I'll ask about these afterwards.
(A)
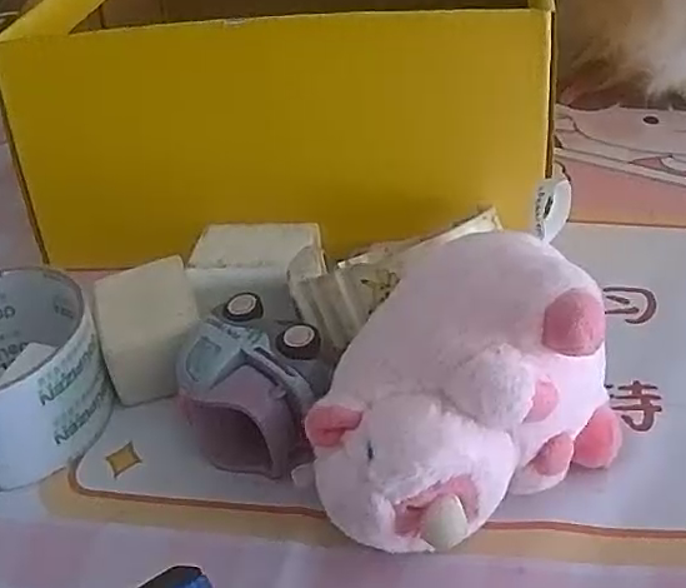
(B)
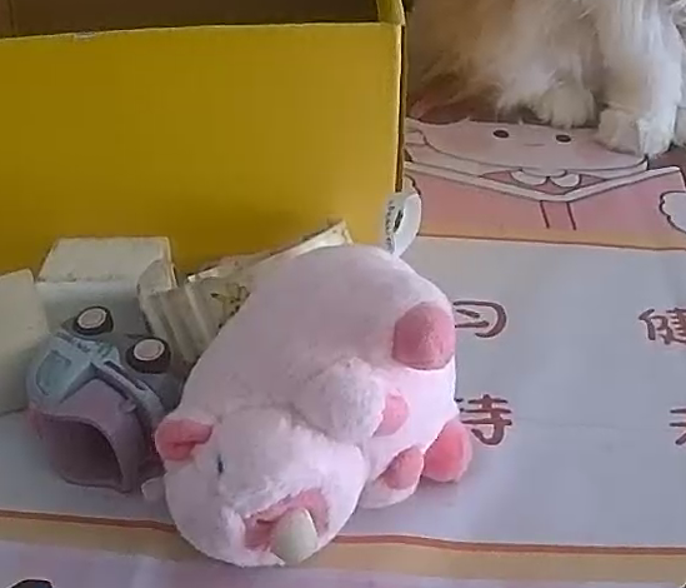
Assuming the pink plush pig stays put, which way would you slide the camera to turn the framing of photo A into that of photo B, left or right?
right

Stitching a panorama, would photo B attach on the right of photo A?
yes

